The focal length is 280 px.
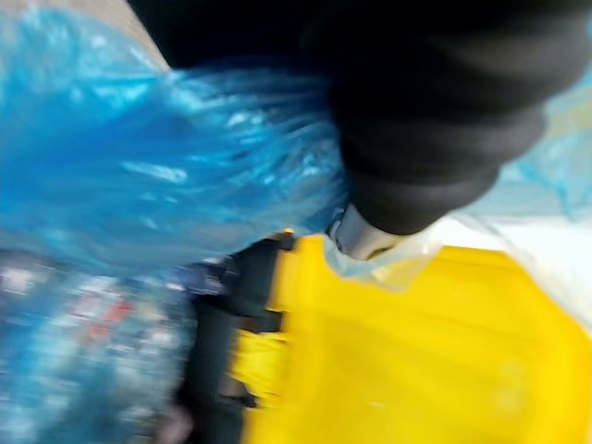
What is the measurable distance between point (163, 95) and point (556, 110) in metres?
0.16

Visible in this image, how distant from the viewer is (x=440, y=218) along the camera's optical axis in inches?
3.24

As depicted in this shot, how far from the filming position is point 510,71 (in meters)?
0.05

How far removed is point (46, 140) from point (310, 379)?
0.30 metres

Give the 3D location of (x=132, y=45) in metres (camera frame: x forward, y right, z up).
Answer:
(0.115, -0.071, 0.076)

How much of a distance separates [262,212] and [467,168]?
0.06 meters

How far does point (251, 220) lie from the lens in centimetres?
9.6

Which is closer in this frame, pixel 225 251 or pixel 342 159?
pixel 342 159

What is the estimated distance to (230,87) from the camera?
75mm

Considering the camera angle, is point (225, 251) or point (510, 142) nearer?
point (510, 142)

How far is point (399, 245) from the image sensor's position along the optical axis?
4.00 inches

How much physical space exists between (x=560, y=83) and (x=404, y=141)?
2.6 cm

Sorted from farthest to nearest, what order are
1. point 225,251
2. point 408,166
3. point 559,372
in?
1. point 559,372
2. point 225,251
3. point 408,166

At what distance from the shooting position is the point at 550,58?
44mm

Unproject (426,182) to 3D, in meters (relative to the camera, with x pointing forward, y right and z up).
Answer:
(0.070, 0.030, 0.012)

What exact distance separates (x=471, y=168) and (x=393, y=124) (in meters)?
0.02

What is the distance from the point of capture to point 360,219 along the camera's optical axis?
0.292ft

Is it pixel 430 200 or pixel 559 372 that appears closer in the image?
pixel 430 200

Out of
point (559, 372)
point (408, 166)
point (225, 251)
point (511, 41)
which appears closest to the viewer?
point (511, 41)

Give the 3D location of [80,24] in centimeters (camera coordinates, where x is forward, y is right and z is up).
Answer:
(10.0, -8.1, 7.4)

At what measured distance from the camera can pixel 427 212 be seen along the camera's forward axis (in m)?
0.08

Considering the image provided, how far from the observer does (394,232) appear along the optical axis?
0.09 metres

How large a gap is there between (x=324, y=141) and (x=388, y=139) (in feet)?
0.08
